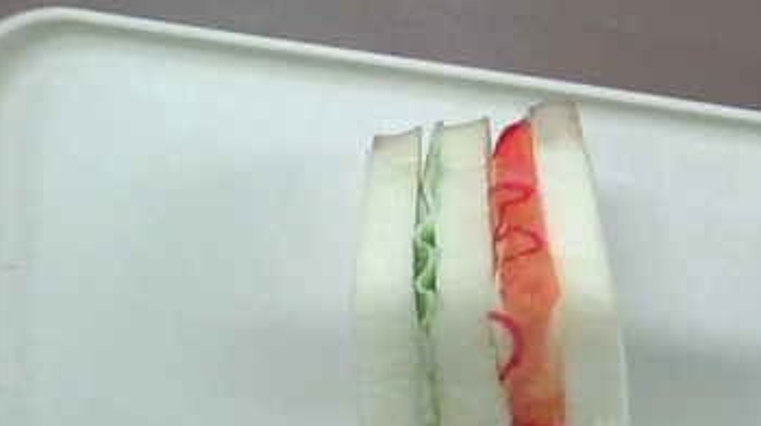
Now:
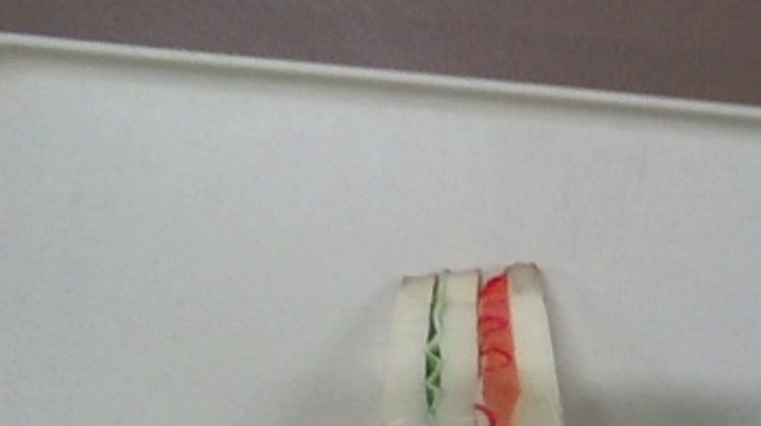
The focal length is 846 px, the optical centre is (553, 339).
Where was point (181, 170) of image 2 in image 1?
[248, 162]
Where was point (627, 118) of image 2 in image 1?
[716, 127]
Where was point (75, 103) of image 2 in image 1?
[138, 86]
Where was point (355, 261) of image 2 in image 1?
hidden
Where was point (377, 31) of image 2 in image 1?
[460, 23]
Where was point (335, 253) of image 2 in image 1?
hidden
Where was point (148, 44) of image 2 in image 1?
[218, 26]
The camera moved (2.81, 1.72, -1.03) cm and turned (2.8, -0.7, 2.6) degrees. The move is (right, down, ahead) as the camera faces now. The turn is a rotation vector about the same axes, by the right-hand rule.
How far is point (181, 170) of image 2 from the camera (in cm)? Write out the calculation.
Same point in image 1: (248, 162)
Lens distortion: small
Corrected for the turn = (248, 162) rotated by (-2.8, 0.7, -2.6) degrees = (255, 219)
Parallax in x = 255 − 181 = 74 px
Pixels from centre = 255 − 553 = -298 px
Depth = (focal length × move right − pixels from centre × move ahead) ÷ parallax = (846 × 2.81 − (-298) × (-1.03)) ÷ 74 = (2377.26 − 306.94) ÷ 74 = 2070.32 ÷ 74 = 28.0 cm
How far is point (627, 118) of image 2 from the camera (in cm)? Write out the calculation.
Same point in image 1: (716, 127)
Lens distortion: small
Corrected for the turn = (716, 127) rotated by (-2.8, 0.7, -2.6) degrees = (716, 163)
Parallax in x = 716 − 627 = 89 px
Pixels from centre = 716 − 553 = 163 px
Depth = (focal length × move right − pixels from centre × move ahead) ÷ parallax = (846 × 2.81 − 163 × (-1.03)) ÷ 89 = (2377.26 − (-167.89)) ÷ 89 = 2545.15 ÷ 89 = 28.6 cm
